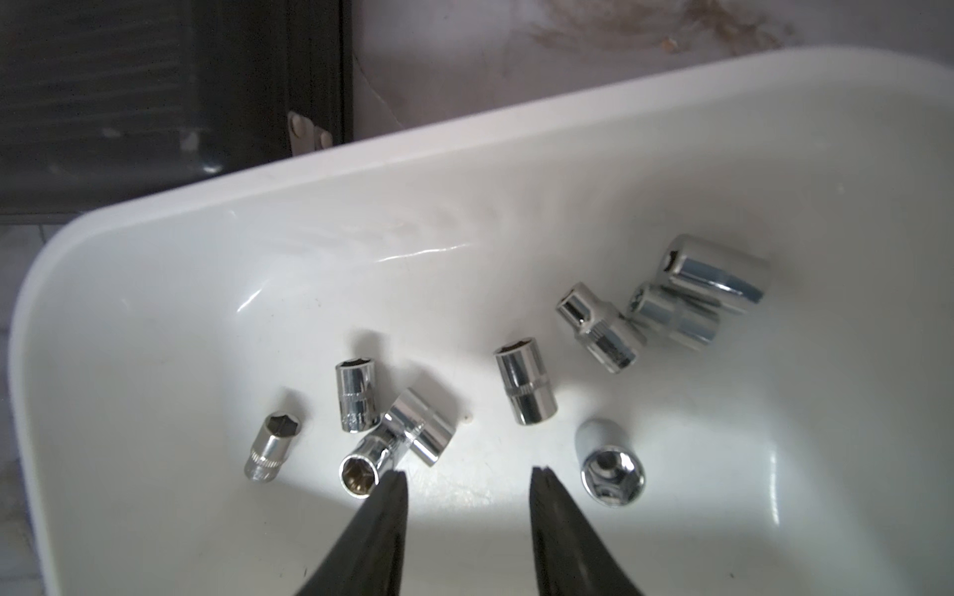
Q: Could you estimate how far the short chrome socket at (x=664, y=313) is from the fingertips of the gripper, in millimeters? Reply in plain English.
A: Distance from the claw tips to the short chrome socket at (x=664, y=313) is estimated at 79 mm.
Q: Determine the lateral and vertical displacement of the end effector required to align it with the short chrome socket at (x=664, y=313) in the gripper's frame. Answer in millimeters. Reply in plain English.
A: The in-plane displacement from the gripper axis to the short chrome socket at (x=664, y=313) amounts to 63 mm right and 34 mm up.
